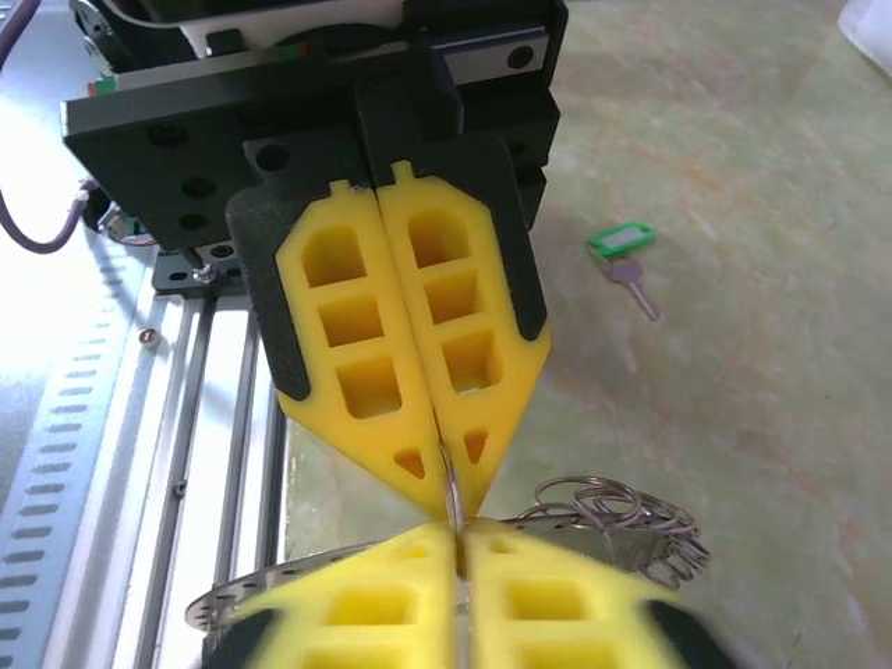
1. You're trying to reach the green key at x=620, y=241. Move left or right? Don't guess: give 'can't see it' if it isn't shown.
right
